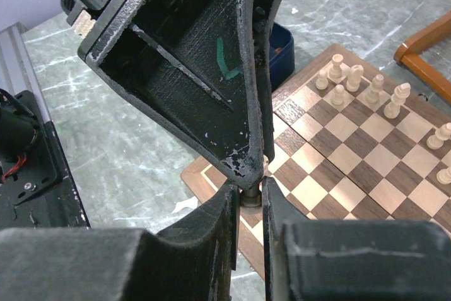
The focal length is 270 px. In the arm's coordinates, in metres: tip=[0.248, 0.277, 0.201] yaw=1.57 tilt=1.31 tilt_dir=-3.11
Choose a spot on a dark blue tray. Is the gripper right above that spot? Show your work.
Dark blue tray: pixel (286, 69)
Spot straight below the gripper: (253, 182)
Offset right in the image ~ 0.016 m
Offset up in the image ~ 0.223 m
Image right, in the arm's axes = (cos(yaw), sin(yaw)) = (cos(1.57), sin(1.57)) = (0.001, 1.000)
Image up, in the arm's axes = (-sin(yaw), cos(yaw)) = (-1.000, 0.001)
Move = offset right * image right + offset up * image up = 0.016 * (0.001, 1.000) + 0.223 * (-1.000, 0.001) = (-0.223, 0.016) m
Target = tip + move = (0.248, 0.277) + (-0.223, 0.016) = (0.025, 0.293) m
Distance to move = sqrt((-0.223)**2 + 0.016**2) = 0.224 m
Lined up (within 0.02 m)? 0.224 >= 0.02, so no
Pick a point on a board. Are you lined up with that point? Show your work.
Board: pixel (354, 166)
Spot straight below the gripper: (253, 182)
Offset right in the image ~ 0.091 m
Offset up in the image ~ 0.069 m
Image right, in the arm's axes = (cos(yaw), sin(yaw)) = (cos(1.57), sin(1.57)) = (0.001, 1.000)
Image up, in the arm's axes = (-sin(yaw), cos(yaw)) = (-1.000, 0.001)
Move = offset right * image right + offset up * image up = 0.091 * (0.001, 1.000) + 0.069 * (-1.000, 0.001) = (-0.069, 0.091) m
Target = tip + move = (0.248, 0.277) + (-0.069, 0.091) = (0.179, 0.368) m
Distance to move = sqrt((-0.069)**2 + 0.091**2) = 0.114 m
Lined up (within 0.02 m)? 0.114 >= 0.02, so no
